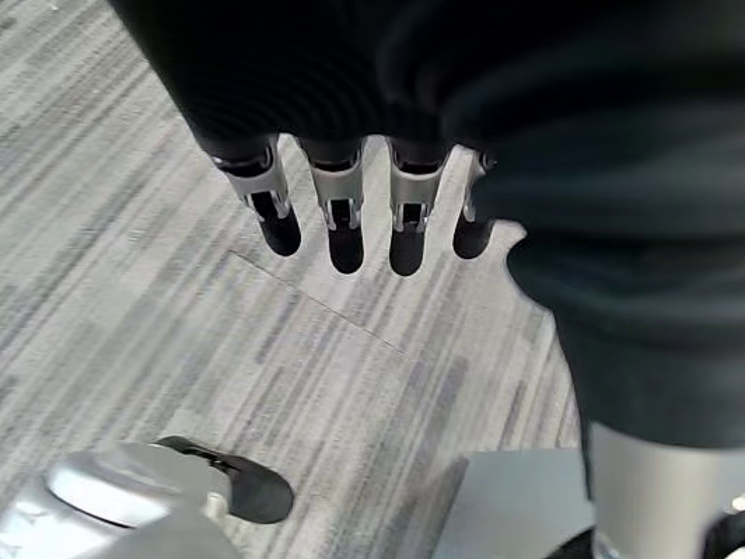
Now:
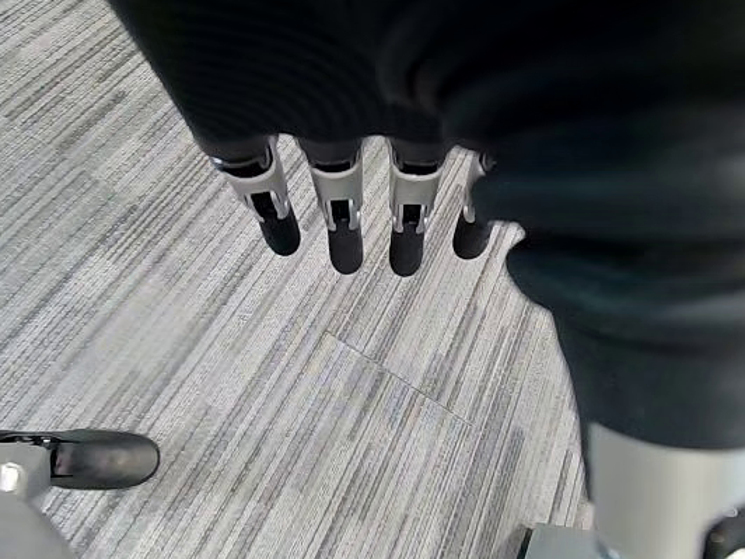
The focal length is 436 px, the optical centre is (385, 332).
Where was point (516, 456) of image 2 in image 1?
[456, 385]
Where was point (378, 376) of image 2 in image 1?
[293, 298]
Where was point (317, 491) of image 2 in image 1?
[216, 413]
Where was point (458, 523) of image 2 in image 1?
[385, 452]
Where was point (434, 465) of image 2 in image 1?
[357, 392]
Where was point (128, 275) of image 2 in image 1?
[7, 192]
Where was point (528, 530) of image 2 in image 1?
[466, 462]
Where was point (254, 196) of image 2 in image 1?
on the gripper
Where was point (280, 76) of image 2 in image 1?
on the gripper
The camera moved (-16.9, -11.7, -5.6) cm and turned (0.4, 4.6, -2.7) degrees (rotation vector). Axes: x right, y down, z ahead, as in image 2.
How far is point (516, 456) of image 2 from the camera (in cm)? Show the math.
In image 1: (456, 385)
Lens distortion: small
With the camera's turn undone = (456, 385) rotated by (-0.4, -4.6, 2.7) degrees = (418, 390)
Disparity in x = 418 - 516 = -98 px
Pixels from centre = 418 - 385 = 33 px
Depth = (focal length · move right - pixels from centre · move ahead) / disparity = (436 · (-16.9) - 33 · (-5.6)) / (-98) = (-7368.4 - (-184.8)) / (-98) = -7183.6 / (-98) = 73.3 cm
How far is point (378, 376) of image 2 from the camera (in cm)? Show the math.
In image 1: (293, 298)
Lens distortion: small
With the camera's turn undone = (293, 298) rotated by (-0.4, -4.6, 2.7) degrees = (257, 295)
Disparity in x = 257 - 378 = -121 px
Pixels from centre = 257 - 385 = -128 px
Depth = (focal length · move right - pixels from centre · move ahead) / disparity = (436 · (-16.9) - (-128) · (-5.6)) / (-121) = (-7368.4 - 716.8) / (-121) = -8085.2 / (-121) = 66.8 cm
